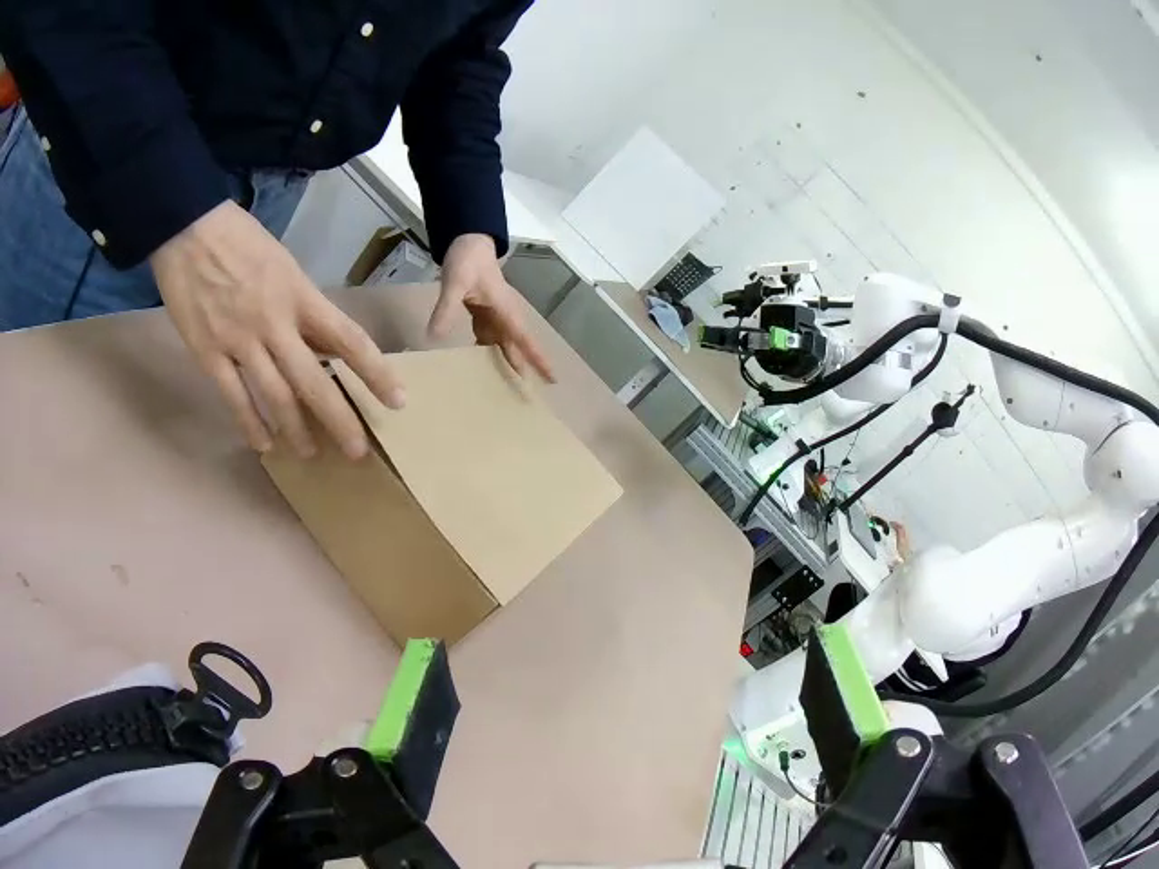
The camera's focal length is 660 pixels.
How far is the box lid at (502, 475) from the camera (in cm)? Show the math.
Real size ≈ 18.6 cm
Endpoints: (401, 353), (564, 550)
Size in pixels = √((564 − 401)² + (550 − 353)²) = 256 px
Depth = focal length × real size / size in pixels = 660 × 18.6 / 256 = 48.0 cm
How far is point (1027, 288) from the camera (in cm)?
268.7
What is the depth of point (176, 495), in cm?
34.3
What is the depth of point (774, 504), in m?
1.789
